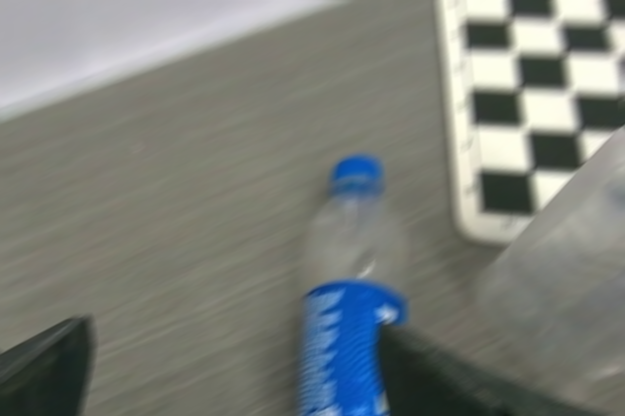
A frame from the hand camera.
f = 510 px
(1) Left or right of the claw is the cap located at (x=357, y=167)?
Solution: Right.
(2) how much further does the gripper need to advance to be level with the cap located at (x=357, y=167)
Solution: 16.8 cm.
